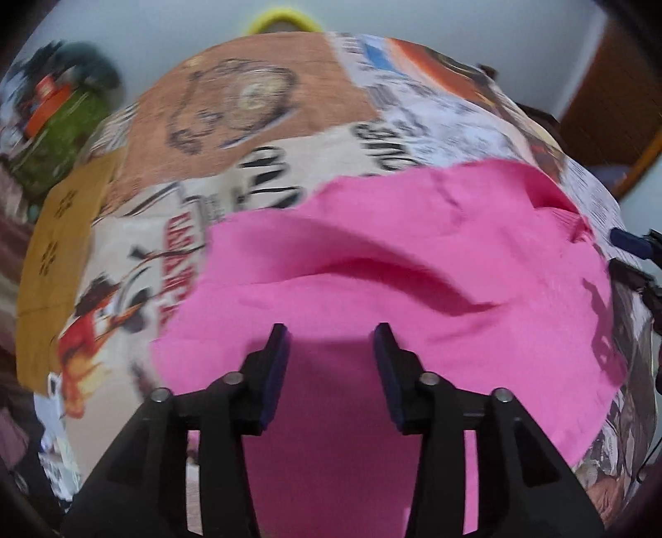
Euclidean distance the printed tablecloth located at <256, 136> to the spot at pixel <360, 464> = 37 cm
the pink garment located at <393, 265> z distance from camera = 14 cm
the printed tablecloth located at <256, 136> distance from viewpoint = 31 cm
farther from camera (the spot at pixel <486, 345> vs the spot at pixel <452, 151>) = the spot at pixel <452, 151>
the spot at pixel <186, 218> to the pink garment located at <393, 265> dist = 25 cm
